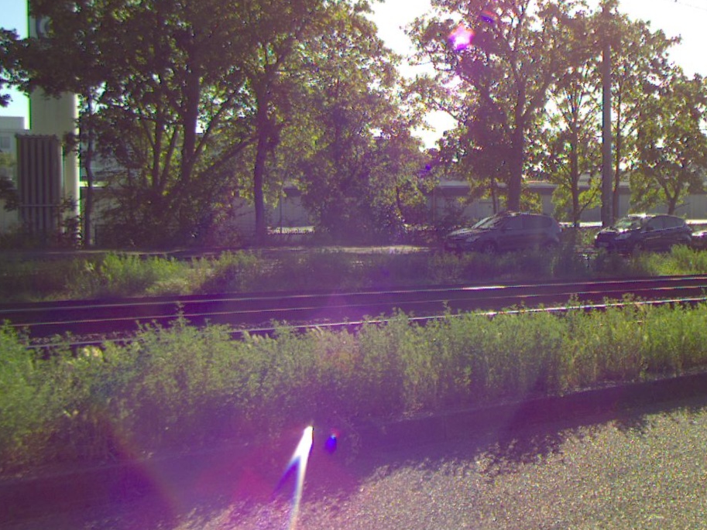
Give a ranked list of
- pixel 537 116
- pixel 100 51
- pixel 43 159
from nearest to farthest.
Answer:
pixel 100 51, pixel 43 159, pixel 537 116

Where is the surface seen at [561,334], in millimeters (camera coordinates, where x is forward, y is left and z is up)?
(6294, -1738, -555)

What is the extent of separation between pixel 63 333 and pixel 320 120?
28.7 m

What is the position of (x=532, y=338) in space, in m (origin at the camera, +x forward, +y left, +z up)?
(5.83, -1.38, -0.54)

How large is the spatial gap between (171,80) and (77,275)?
78.1ft

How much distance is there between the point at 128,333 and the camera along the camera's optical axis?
26.3ft

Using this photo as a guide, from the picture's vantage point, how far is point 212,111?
125ft

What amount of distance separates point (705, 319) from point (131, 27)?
74.5ft

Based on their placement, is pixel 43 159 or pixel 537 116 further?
pixel 537 116

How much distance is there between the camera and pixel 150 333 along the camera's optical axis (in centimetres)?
812

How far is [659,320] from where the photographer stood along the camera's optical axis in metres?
6.62

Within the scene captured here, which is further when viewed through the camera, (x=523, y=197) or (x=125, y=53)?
(x=523, y=197)

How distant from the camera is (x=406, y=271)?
1433 cm

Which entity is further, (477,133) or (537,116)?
(537,116)

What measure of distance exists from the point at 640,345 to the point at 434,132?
32.7 meters

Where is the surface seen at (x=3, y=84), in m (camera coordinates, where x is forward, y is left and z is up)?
(25.35, 11.33, 5.67)

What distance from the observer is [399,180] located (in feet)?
129

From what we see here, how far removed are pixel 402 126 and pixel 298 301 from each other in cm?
2806

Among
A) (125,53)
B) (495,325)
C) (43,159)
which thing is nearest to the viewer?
(495,325)

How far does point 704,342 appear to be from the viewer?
6.70m

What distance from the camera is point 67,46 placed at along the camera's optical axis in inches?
924

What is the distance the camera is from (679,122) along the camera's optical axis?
37.0 metres

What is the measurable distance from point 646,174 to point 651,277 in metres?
32.4
